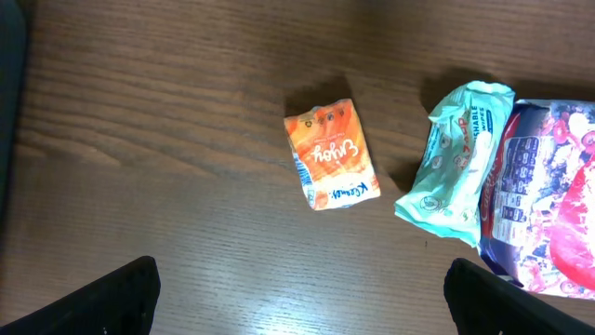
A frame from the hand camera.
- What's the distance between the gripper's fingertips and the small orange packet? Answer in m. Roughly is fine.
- 0.12 meters.
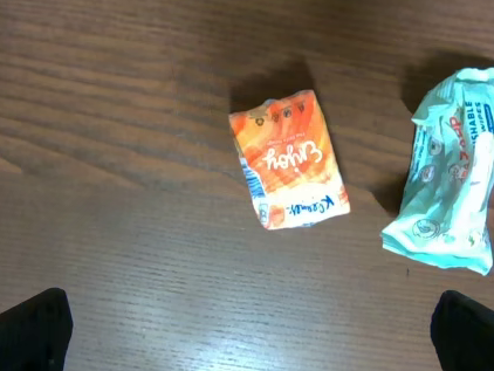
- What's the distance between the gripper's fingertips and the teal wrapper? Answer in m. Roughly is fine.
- 0.16 meters.
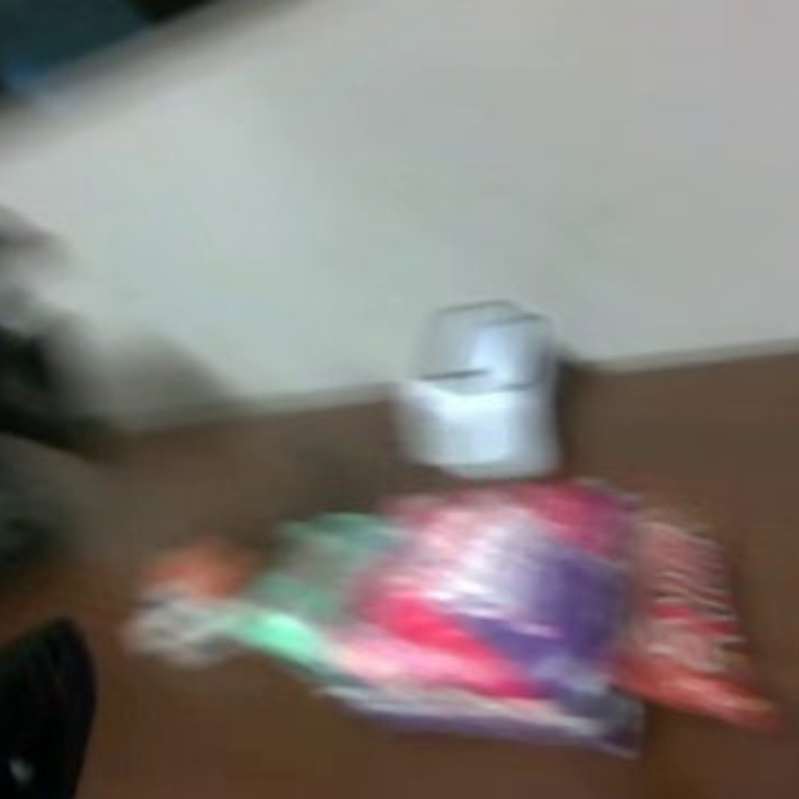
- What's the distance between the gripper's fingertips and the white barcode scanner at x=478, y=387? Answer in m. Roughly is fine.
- 0.42 meters.
